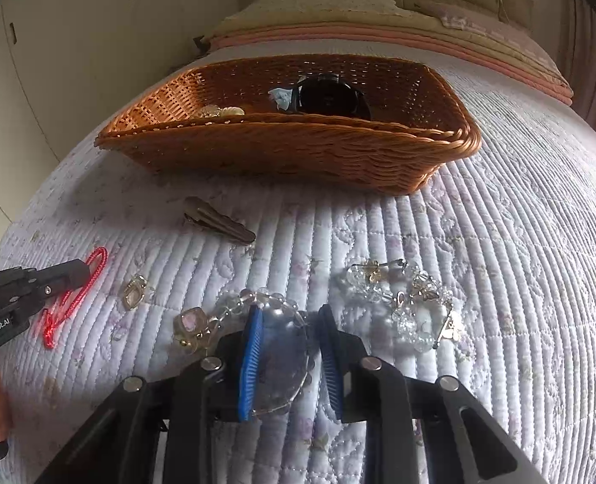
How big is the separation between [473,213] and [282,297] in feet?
0.474

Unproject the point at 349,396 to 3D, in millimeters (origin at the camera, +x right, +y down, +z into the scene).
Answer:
(16, 46, 67)

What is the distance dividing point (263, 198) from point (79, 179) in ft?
0.923

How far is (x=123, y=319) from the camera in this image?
0.126 m

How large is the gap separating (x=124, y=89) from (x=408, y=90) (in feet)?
4.917

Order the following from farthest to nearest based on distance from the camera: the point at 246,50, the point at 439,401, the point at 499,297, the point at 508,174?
the point at 246,50
the point at 508,174
the point at 499,297
the point at 439,401

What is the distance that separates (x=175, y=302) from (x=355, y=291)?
0.098 meters

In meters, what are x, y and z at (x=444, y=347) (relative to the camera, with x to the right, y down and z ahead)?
(0.071, 0.050, 0.104)

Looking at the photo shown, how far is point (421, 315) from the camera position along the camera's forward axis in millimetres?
116

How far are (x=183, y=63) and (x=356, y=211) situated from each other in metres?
1.872

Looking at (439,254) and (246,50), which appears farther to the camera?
(246,50)

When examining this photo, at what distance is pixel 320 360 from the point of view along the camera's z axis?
107mm

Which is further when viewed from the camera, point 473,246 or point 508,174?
point 508,174

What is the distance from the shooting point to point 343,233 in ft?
0.501

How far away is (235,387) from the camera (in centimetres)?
6.9

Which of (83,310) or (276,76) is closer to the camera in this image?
(83,310)

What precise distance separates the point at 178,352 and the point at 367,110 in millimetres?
195

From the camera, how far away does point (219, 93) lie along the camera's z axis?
275 millimetres

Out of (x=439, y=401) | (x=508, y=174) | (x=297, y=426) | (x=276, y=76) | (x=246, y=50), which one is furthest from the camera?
(x=246, y=50)

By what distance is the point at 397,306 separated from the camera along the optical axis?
0.121 m

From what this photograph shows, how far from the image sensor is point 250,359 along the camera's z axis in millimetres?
80

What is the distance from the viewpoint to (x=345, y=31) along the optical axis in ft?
2.450

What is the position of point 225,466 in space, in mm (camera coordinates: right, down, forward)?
(-31, 96, 78)
